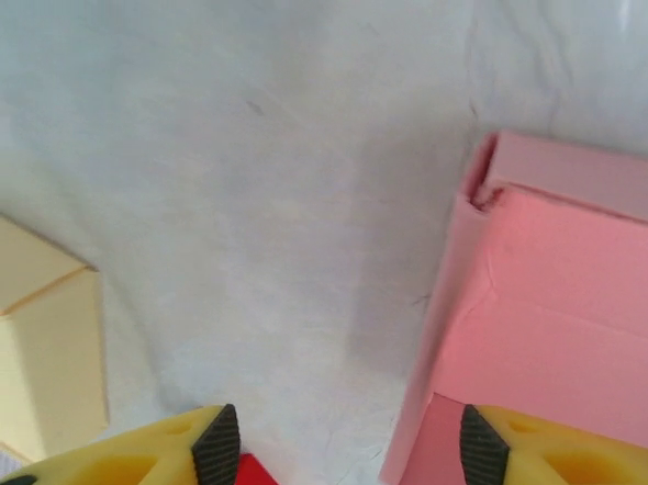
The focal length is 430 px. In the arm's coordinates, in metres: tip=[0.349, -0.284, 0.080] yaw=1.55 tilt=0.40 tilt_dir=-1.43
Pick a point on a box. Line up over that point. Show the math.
Box: pixel (593, 318)
Going straight down, the gripper lands at: (420, 285)
Error right in the image ~ 0.052 m
Error up in the image ~ 0.000 m
Image right, in the arm's axes = (cos(yaw), sin(yaw)) = (cos(1.55), sin(1.55)) = (0.021, 1.000)
Image up, in the arm's axes = (-sin(yaw), cos(yaw)) = (-1.000, 0.021)
Move = error right * image right + error up * image up = 0.052 * (0.021, 1.000) + 0.000 * (-1.000, 0.021) = (0.001, 0.052) m
Goal = tip + move = (0.349, -0.284) + (0.001, 0.052) = (0.350, -0.232) m
Length of the move = sqrt(0.001**2 + 0.052**2) = 0.052 m
Already lined up (within 0.02 m)? 0.052 >= 0.02, so no
